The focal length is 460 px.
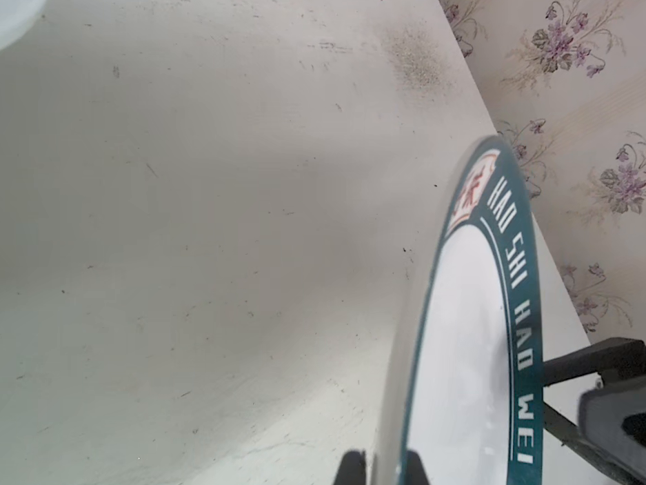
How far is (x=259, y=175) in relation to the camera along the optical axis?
1.125ft

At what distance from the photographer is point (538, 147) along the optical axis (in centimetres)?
65.9

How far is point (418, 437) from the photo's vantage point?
0.419 feet

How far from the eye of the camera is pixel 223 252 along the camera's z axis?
1.003 feet

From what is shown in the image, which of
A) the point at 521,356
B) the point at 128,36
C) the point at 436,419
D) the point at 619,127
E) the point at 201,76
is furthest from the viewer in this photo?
the point at 619,127

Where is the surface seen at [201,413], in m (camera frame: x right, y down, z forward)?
(-0.063, 0.085, 0.264)

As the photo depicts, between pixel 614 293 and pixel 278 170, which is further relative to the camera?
pixel 614 293

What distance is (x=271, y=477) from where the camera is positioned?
0.276m

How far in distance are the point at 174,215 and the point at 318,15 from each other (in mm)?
261

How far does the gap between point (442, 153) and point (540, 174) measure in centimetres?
25.6

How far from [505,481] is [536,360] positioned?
4.8 centimetres

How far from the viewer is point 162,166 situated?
0.300 m

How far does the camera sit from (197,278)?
0.290 meters

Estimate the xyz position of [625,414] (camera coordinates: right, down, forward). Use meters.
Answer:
(0.118, 0.062, 0.170)

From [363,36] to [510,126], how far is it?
0.318 meters

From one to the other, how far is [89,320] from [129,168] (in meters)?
0.086

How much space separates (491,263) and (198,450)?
18.1cm

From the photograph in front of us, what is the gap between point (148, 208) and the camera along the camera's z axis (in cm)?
28.6

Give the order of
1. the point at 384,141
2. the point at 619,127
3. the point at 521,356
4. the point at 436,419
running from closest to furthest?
the point at 436,419
the point at 521,356
the point at 384,141
the point at 619,127

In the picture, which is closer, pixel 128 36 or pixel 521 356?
pixel 521 356

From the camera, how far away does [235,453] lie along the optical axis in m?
0.268

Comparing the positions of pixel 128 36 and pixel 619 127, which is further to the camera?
pixel 619 127

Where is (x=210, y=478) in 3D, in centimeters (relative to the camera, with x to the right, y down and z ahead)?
(-5.6, 11.3, 25.6)
